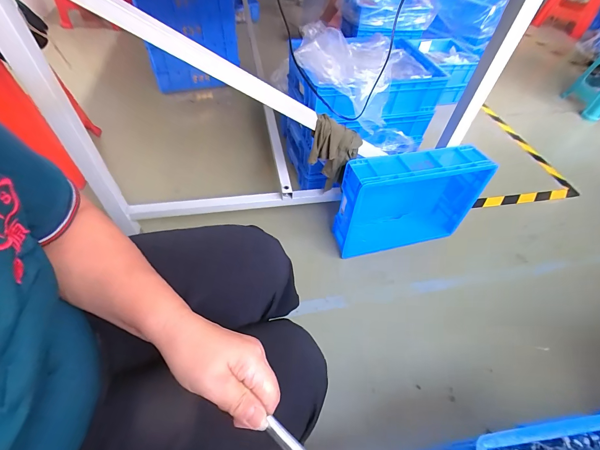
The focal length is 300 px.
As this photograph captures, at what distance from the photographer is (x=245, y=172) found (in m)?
1.555

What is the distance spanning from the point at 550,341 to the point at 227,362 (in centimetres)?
94.6

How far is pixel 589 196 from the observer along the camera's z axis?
3.728 ft

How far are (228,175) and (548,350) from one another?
1460 millimetres

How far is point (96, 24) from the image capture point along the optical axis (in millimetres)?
1920

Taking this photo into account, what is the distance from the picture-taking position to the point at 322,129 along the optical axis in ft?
2.330

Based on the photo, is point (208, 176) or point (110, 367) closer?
point (110, 367)

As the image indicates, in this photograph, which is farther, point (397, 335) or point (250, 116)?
point (250, 116)

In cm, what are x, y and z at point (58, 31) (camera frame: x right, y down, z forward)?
(-157.8, -126.3, 195.3)

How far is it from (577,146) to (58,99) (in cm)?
229.4

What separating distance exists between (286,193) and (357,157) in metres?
0.234

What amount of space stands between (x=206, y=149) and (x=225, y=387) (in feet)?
5.213

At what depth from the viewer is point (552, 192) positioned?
1.174 meters

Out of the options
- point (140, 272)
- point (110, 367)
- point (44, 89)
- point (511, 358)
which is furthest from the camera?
point (511, 358)

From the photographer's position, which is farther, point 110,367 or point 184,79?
point 184,79

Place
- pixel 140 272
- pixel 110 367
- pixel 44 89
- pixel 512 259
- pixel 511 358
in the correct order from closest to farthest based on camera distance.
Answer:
pixel 140 272 < pixel 110 367 < pixel 44 89 < pixel 511 358 < pixel 512 259

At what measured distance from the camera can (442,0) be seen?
161.6 cm

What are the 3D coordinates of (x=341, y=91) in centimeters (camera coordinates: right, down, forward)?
(10.3, -33.6, 75.1)

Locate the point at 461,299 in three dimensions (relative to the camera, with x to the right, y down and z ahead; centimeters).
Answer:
(46.6, 21.5, 86.0)

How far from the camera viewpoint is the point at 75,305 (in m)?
0.303

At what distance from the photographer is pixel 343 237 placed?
0.917m

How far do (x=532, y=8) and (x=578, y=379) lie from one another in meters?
0.866

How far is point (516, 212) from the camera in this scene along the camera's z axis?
111.3cm
